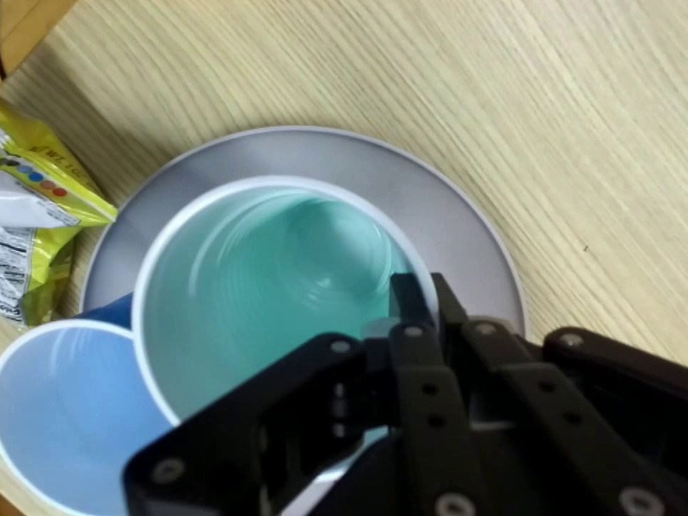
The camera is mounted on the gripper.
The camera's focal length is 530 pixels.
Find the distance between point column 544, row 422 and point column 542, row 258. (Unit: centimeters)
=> approx. 23.5 centimeters
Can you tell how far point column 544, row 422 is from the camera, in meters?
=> approx. 0.090 meters
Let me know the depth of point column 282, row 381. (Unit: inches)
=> approx. 4.2 inches
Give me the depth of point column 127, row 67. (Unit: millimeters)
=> approx. 286 millimeters
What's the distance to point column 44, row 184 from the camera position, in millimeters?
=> approx. 236 millimeters
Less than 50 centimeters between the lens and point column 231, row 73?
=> yes
